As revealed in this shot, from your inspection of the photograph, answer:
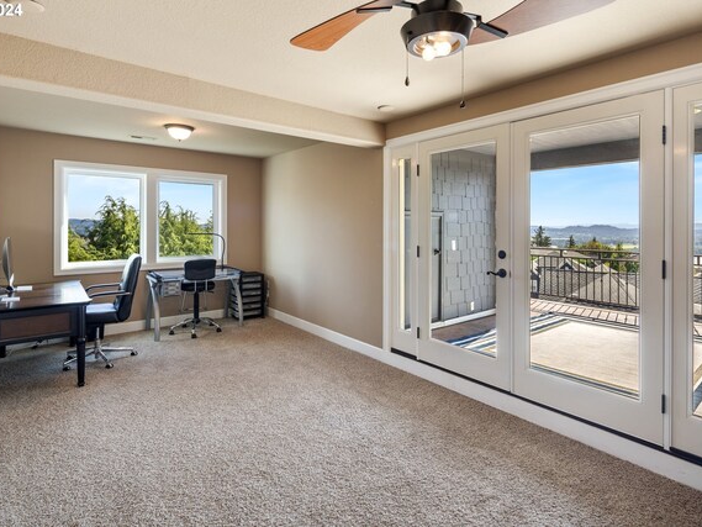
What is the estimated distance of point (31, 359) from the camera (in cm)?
424

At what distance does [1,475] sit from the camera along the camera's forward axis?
2.26 m

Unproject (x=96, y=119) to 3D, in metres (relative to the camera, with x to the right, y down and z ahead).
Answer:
(-2.46, -1.40, 4.11)

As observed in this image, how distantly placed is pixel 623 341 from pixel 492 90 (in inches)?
75.6

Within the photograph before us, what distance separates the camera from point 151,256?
18.3 feet

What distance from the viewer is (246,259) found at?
6371mm

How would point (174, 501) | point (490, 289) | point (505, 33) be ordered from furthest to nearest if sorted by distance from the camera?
point (490, 289), point (174, 501), point (505, 33)

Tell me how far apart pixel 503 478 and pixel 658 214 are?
1671mm

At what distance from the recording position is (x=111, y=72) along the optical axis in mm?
2595

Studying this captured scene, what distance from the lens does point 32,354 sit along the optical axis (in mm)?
4410

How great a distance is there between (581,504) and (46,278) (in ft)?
18.1

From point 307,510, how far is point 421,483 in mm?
611

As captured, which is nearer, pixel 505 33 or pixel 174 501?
pixel 505 33

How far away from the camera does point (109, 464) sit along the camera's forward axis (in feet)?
7.77

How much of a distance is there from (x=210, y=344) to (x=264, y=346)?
2.05 feet

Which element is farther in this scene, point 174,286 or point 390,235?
point 174,286

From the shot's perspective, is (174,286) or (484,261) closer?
(484,261)

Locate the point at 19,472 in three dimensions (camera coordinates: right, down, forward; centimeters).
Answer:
(-178, 112, 229)

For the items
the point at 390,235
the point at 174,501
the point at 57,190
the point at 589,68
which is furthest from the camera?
the point at 57,190

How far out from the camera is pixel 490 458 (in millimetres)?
2419

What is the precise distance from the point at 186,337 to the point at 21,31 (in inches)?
140

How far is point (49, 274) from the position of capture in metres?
4.90

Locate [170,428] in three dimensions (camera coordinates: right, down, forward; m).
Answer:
(-1.19, 1.09, 2.79)
